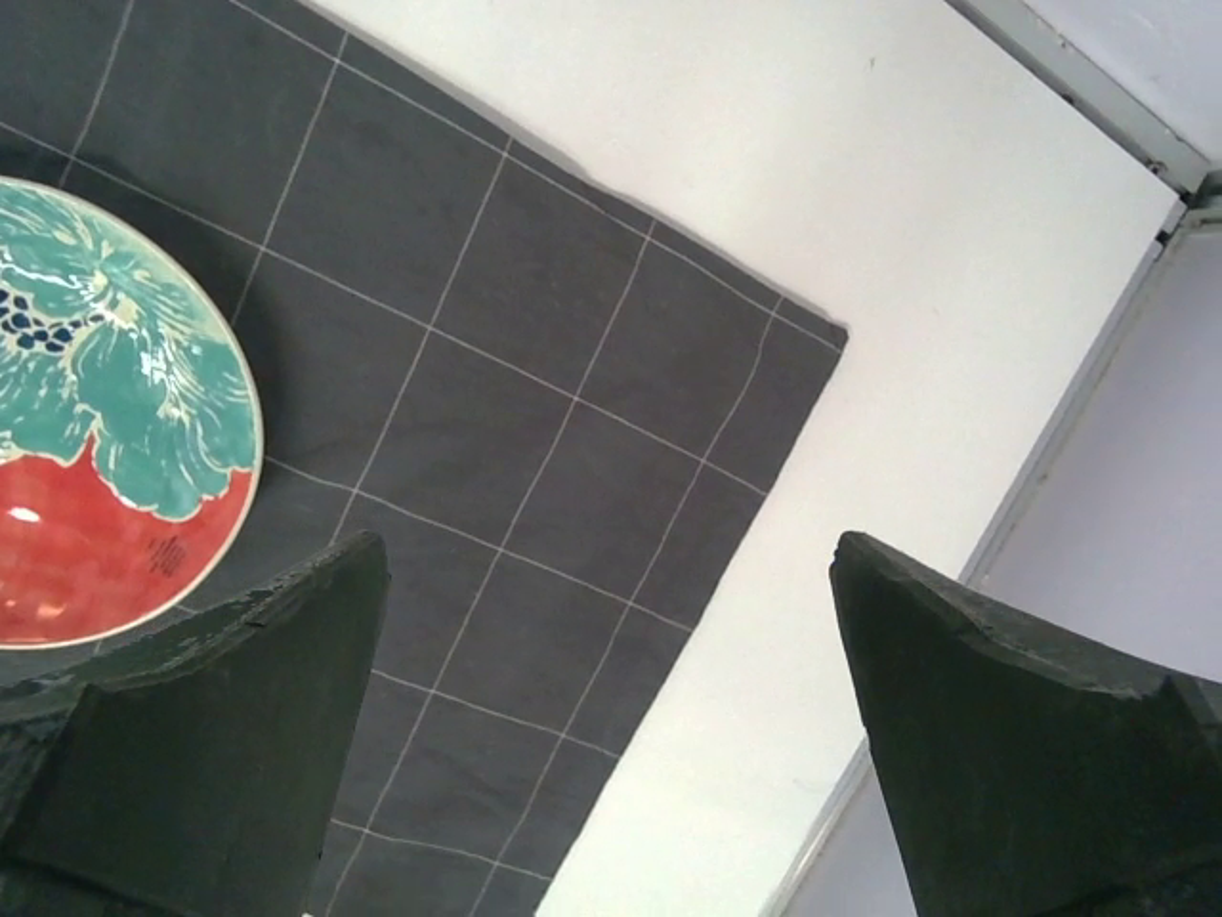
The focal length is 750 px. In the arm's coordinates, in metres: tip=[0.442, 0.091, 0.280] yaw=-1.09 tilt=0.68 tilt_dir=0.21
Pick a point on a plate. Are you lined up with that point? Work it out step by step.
Plate: pixel (128, 402)
Where the gripper would land, going straight down: (502, 371)
Error right in the picture ≈ -0.180 m
Error up in the picture ≈ -0.009 m
Picture right, in the arm's axes = (cos(yaw), sin(yaw)) = (cos(-1.09), sin(-1.09)) = (0.462, -0.887)
Picture up, in the arm's axes = (-sin(yaw), cos(yaw)) = (0.887, 0.462)
Move = error right × picture right + error up × picture up = -0.180 × (0.462, -0.887) + (-0.009) × (0.887, 0.462) = (-0.091, 0.156) m
Goal = tip + move = (0.442, 0.091) + (-0.091, 0.156) = (0.351, 0.247) m
Length of the move = √((-0.091)² + 0.156²) = 0.181 m
Lined up (within 0.02 m)? 0.181 ≥ 0.02, so no
